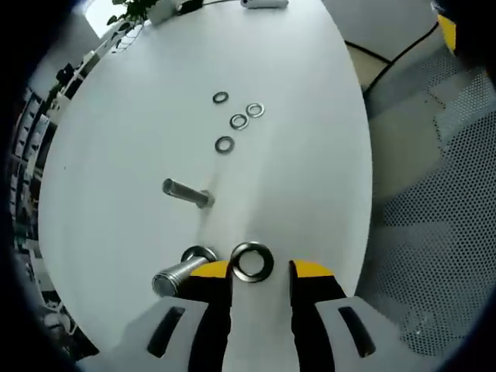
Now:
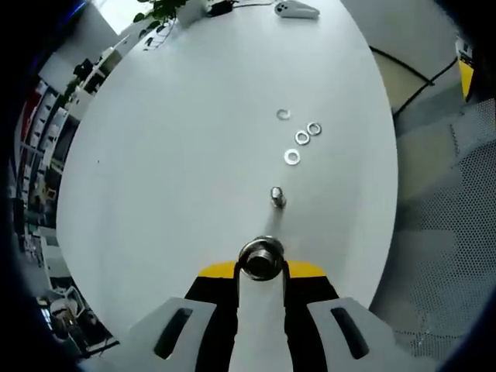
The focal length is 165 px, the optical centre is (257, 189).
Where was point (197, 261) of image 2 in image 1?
[134, 264]
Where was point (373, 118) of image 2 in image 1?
[336, 95]
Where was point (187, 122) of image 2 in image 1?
[133, 118]
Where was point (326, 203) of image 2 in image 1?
[267, 198]
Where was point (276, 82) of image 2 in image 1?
[222, 67]
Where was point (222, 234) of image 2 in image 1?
[151, 236]
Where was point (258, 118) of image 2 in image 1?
[195, 106]
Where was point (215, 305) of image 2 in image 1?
on the gripper
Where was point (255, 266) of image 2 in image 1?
moved
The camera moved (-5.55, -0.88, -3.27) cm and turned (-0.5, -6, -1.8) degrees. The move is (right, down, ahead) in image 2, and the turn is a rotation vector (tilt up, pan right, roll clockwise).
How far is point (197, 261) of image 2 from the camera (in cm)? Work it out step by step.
Match in image 1: (134, 264)
Lens distortion: too large to triangulate
Depth by eye ~ 18.3 cm
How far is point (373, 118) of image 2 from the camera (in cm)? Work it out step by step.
Match in image 1: (336, 95)
Lens distortion: too large to triangulate
Depth by eye ~ 18.5 cm
